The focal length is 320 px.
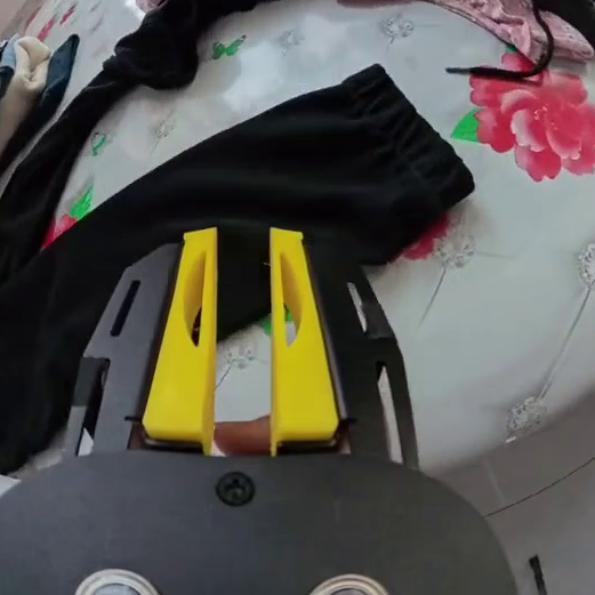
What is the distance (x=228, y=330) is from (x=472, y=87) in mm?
436

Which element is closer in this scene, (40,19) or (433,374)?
(433,374)

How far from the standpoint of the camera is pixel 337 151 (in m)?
0.33

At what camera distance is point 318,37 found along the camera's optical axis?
1.292 feet

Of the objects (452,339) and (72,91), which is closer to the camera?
(452,339)

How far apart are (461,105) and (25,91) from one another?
1.07 m

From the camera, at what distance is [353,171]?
1.094ft

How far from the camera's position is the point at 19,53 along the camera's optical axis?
21.02 inches

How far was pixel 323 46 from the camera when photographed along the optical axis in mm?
389

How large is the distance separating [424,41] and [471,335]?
380mm

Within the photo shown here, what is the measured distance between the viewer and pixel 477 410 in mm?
305

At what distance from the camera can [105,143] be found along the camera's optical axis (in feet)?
1.73

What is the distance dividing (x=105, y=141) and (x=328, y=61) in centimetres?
47.5

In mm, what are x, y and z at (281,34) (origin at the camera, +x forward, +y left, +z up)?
(414, 5, 423)

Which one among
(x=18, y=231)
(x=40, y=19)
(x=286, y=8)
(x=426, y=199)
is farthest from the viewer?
(x=40, y=19)

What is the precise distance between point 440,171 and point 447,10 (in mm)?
294

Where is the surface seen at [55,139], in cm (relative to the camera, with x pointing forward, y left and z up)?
(53.8, 55.5, 35.5)

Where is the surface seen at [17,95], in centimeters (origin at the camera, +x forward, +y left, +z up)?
(55.5, 78.8, 56.4)

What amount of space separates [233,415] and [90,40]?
3.651 feet

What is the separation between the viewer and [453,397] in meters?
0.32

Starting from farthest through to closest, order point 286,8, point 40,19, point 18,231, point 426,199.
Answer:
point 40,19, point 18,231, point 286,8, point 426,199

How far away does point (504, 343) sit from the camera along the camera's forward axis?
304 mm

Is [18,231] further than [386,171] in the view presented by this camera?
Yes
